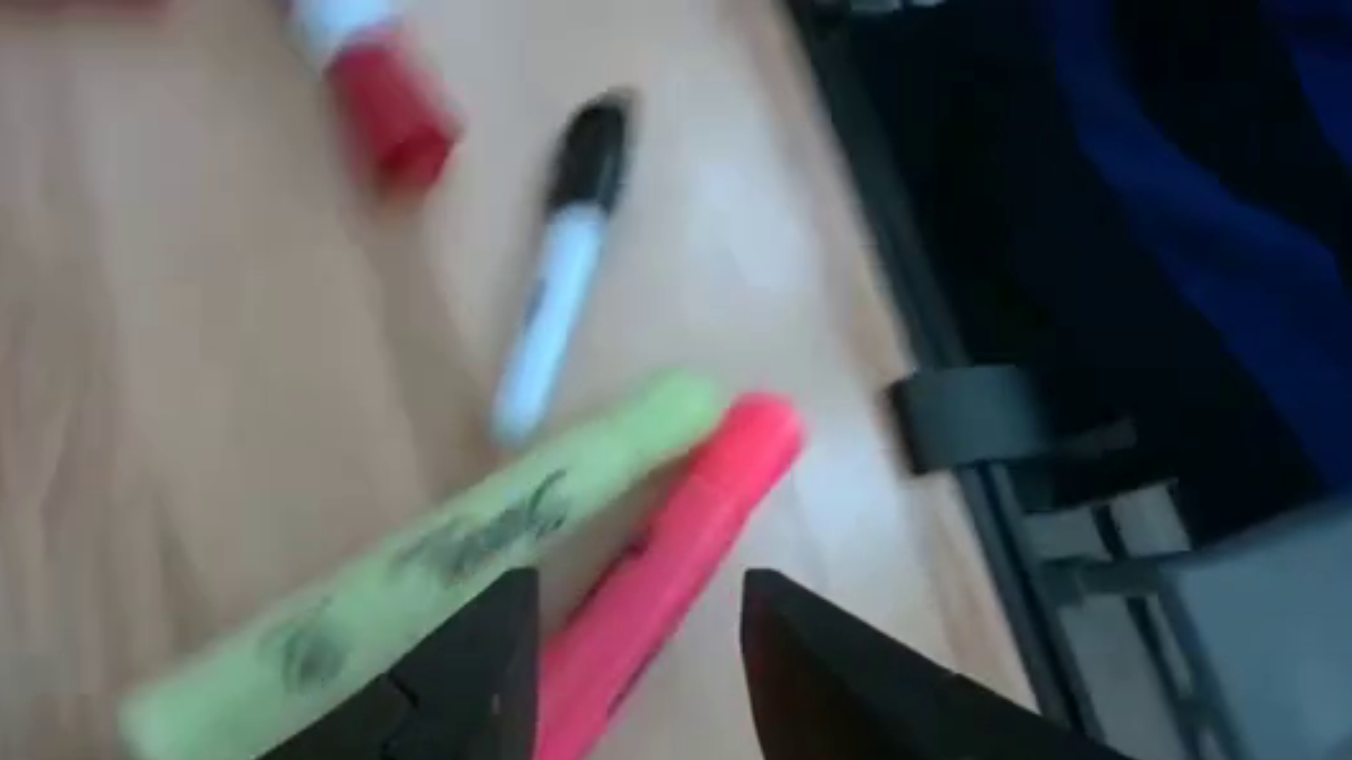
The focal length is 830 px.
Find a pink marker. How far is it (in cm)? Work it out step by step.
Pixel: (598, 654)
Opposite edges: (598, 584), (670, 634)
Size in pixels = √((670 − 598)² + (634 − 584)²) = 88 px
Actual size ≈ 1.6 cm
Depth = focal length × actual size ÷ size in pixels = 830 × 1.6 ÷ 88 = 15.1 cm
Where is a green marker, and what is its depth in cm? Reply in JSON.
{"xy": [279, 672], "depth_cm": 11.6}
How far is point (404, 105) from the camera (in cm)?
15.2
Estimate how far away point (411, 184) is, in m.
0.164
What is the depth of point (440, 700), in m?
0.069
